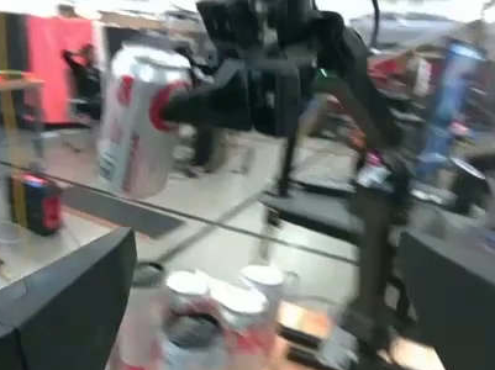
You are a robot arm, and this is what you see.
<question>Is it an upward or downward move in the gripper's image to point at the white can at (266, 278)?</question>
<answer>Down from the camera's view.</answer>
<question>Report the distance the white can at (266, 278) lies ahead of the fingertips along the gripper's heading. Report lengths in mm. A rough figure will do.</question>
<answer>That'd be 353 mm.</answer>
